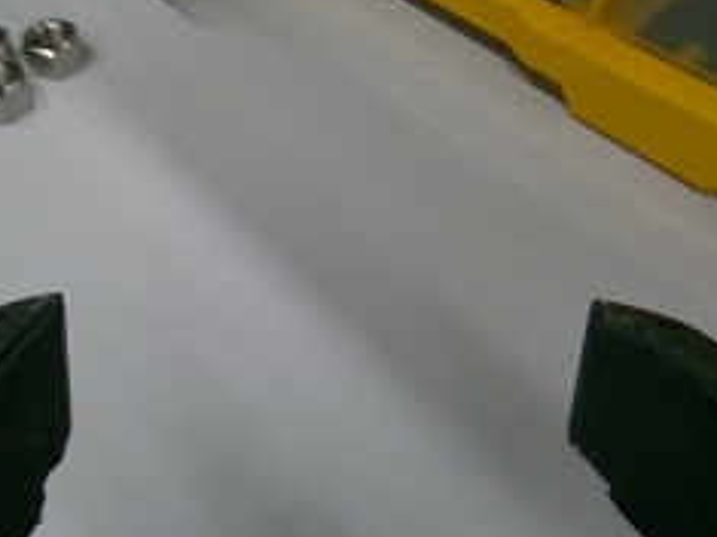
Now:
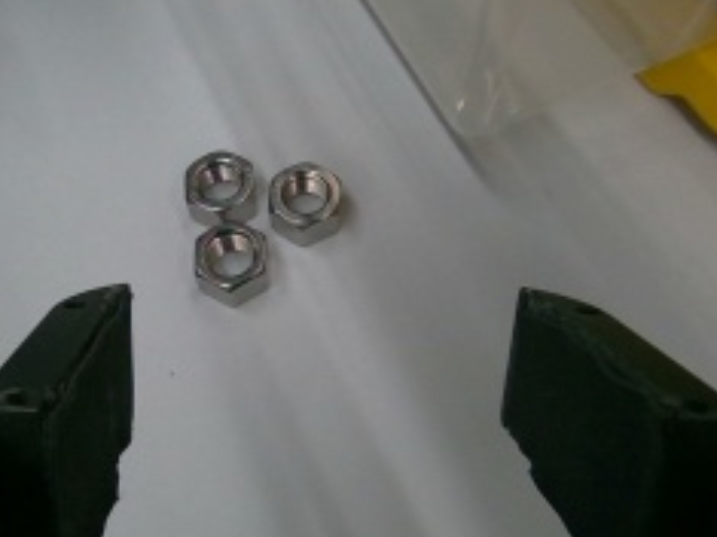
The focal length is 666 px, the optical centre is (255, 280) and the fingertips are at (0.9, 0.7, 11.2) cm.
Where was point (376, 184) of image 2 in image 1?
[113, 38]
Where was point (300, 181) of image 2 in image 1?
[46, 32]
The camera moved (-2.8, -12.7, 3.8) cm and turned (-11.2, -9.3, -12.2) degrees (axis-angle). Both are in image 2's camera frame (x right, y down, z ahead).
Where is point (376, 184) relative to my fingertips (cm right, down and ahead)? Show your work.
Match in image 1: (113, 38)
Lens distortion: small
With the camera's turn undone = (113, 38) rotated by (11.2, 9.3, 12.2) degrees = (287, -133)
Parallax in y = -133 - 184 = -317 px
Pixels from centre = -133 - 280 = -413 px
Depth = (focal length × move down - pixels from centre × move ahead) / parallax = (666 × (-12.7) - (-413) × 3.8) / (-317) = (-8458.2 - (-1569.4)) / (-317) = -6888.8 / (-317) = 21.7 cm
Right of the camera = (x - centre x) × depth / focal length = (376 - 255) × 21.7 / 666 = 3.9 cm
Down from the camera = (y - centre y) × depth / focal length = (184 - 280) × 21.7 / 666 = -3.1 cm
From the fingertips = (right, down, depth) - fingertips = (3.9, -3.1, 21.7) - (0.9, 0.7, 11.2) = (3.0, -3.8, 10.5) cm
Would the fingertips close on that exact spot? no
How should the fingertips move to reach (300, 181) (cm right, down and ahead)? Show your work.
Match in image 1: (46, 32)
Lens distortion: small
With the camera's turn undone = (46, 32) rotated by (11.2, 9.3, 12.2) degrees = (219, -150)
Parallax in y = -150 - 181 = -331 px
Pixels from centre = -150 - 280 = -430 px
Depth = (focal length × move down - pixels from centre × move ahead) / parallax = (666 × (-12.7) - (-430) × 3.8) / (-331) = (-8458.2 - (-1634)) / (-331) = -6824.2 / (-331) = 20.6 cm
Right of the camera = (x - centre x) × depth / focal length = (300 - 255) × 20.6 / 666 = 1.4 cm
Down from the camera = (y - centre y) × depth / focal length = (181 - 280) × 20.6 / 666 = -3.1 cm
From the fingertips = (right, down, depth) - fingertips = (1.4, -3.1, 20.6) - (0.9, 0.7, 11.2) = (0.5, -3.8, 9.4) cm
Would the fingertips close on that exact spot? no
